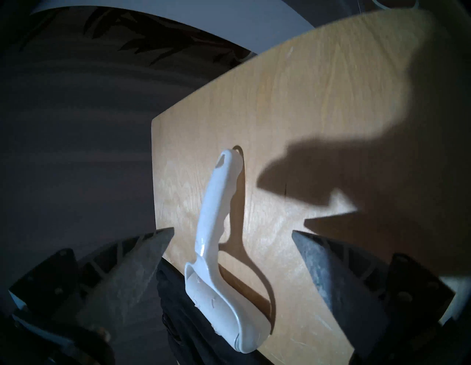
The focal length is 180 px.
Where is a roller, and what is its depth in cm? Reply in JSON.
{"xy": [236, 320], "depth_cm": 14.8}
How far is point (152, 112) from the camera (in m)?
0.954
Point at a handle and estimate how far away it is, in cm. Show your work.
Location: (221, 188)
Edge pixels: (202, 257), (232, 149)
Apparent size = sqrt((232 - 202)**2 + (257 - 149)**2) = 112 px
True size ~ 10.4 cm
Distance = focal length * true size / apparent size = 180 * 10.4 / 112 = 16.7 cm
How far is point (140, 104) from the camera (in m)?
0.907
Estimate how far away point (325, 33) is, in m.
0.100
